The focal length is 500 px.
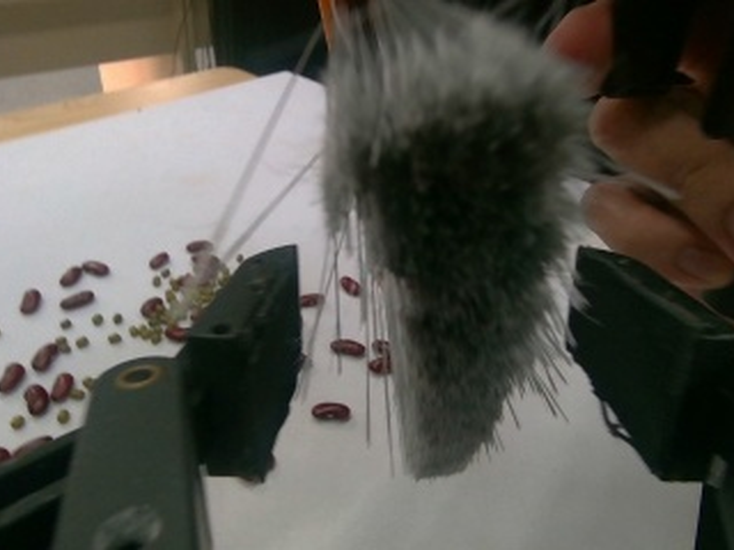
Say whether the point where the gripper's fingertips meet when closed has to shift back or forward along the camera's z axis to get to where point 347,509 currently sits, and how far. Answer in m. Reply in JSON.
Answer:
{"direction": "forward", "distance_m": 0.080}

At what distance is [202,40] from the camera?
1.640 meters

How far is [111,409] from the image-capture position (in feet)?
0.218

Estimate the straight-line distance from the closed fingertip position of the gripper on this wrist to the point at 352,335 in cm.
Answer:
15.8

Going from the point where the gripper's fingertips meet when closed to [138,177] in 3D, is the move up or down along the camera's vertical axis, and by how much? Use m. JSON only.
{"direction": "up", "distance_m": 0.080}

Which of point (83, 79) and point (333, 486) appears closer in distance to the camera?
point (333, 486)

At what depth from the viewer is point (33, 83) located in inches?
54.85

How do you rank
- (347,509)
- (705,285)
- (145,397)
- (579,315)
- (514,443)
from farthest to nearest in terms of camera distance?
(514,443), (347,509), (705,285), (579,315), (145,397)

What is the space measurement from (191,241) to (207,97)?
0.259m

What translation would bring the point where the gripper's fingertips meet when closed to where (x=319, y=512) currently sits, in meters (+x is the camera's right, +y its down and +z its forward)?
(-0.032, 0.084, 0.079)

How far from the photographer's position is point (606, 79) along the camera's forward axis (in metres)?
0.108

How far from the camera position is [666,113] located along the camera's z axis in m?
0.114

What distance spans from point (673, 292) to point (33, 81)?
1712mm

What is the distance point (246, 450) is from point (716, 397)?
0.231ft

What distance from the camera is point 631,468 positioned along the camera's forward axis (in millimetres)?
220

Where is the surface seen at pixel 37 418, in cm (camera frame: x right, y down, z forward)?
(-13.7, 6.0, 21.1)

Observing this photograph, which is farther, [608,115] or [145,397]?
[608,115]

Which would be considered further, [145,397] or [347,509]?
[347,509]

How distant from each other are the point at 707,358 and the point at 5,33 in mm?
1680

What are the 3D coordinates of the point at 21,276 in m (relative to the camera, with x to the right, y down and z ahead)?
(-0.188, 0.001, 0.277)

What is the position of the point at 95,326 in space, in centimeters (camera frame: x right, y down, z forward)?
(-13.6, 2.6, 25.4)

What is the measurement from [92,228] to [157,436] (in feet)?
0.986

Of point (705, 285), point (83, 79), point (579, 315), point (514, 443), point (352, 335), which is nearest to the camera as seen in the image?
point (579, 315)

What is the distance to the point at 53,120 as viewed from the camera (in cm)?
47.0

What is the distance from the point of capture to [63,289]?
0.895 feet

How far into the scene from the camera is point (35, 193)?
34.2 centimetres

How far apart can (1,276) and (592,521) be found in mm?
317
